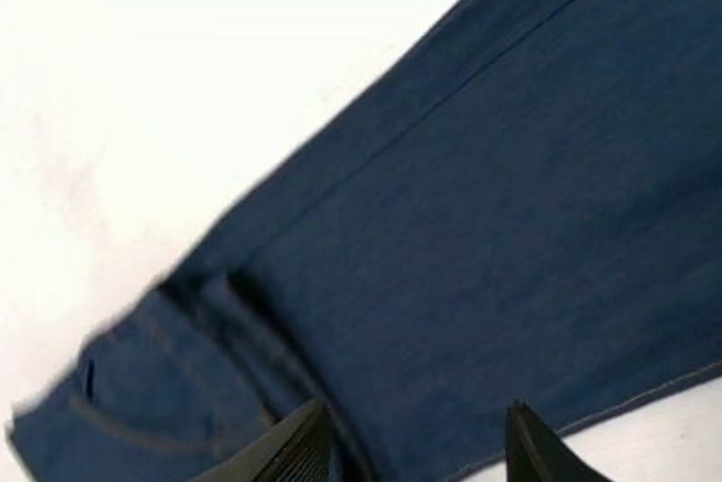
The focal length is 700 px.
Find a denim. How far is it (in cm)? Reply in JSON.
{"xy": [703, 137], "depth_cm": 23.7}
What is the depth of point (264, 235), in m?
0.362
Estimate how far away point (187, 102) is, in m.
0.358
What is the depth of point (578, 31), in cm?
24.4
